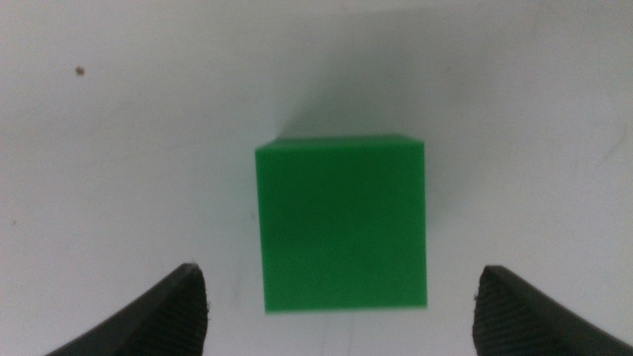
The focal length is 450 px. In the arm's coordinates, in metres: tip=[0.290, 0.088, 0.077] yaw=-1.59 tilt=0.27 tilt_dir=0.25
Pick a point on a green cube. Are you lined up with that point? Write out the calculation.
Green cube: at (340, 226)
Going straight down, the gripper lands at: (342, 272)
Gap right in the picture ≈ -0.001 m
Gap up in the picture ≈ 0.014 m
Picture right, in the arm's axes = (cos(yaw), sin(yaw)) = (cos(-1.59), sin(-1.59)) = (-0.019, -1.000)
Picture up, in the arm's axes = (-sin(yaw), cos(yaw)) = (1.000, -0.019)
Move = gap right × picture right + gap up × picture up = -0.001 × (-0.019, -1.000) + 0.014 × (1.000, -0.019) = (0.014, 0.001) m
Target = tip + move = (0.290, 0.088) + (0.014, 0.001) = (0.304, 0.089) m
Distance to move = √(0.014² + 0.001²) = 0.014 m
Lined up (within 0.02 m)? 0.014 < 0.02, so yes
